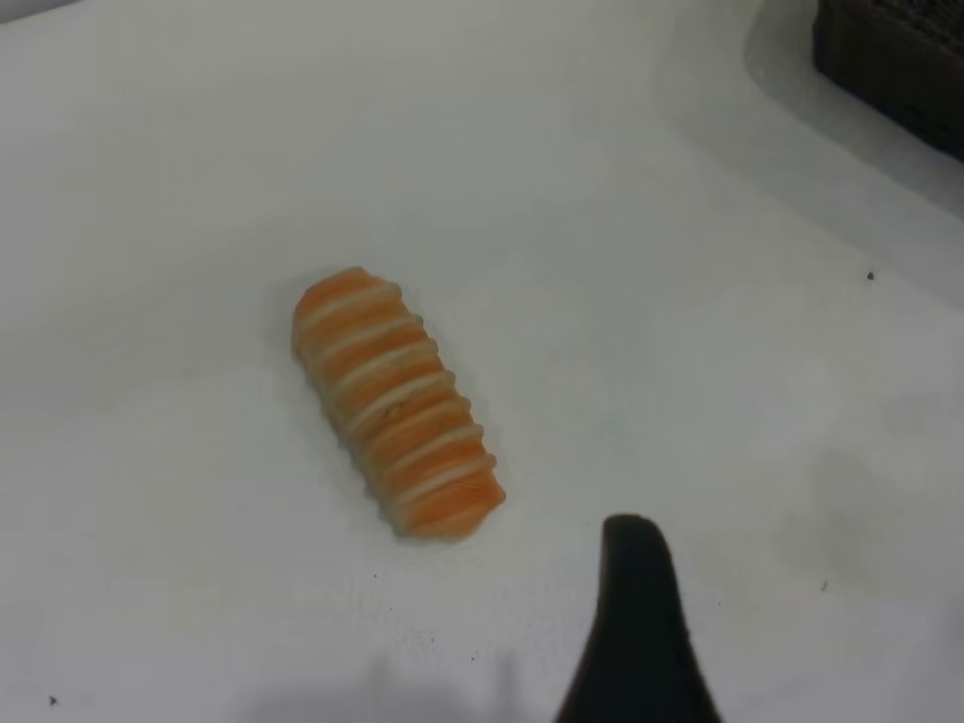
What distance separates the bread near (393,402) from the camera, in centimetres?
43.9 centimetres
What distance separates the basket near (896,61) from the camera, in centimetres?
53.5 centimetres
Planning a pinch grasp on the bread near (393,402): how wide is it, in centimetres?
6.6 centimetres
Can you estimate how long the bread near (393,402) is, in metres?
0.146 metres
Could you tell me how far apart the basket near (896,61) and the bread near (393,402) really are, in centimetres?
35.3 centimetres
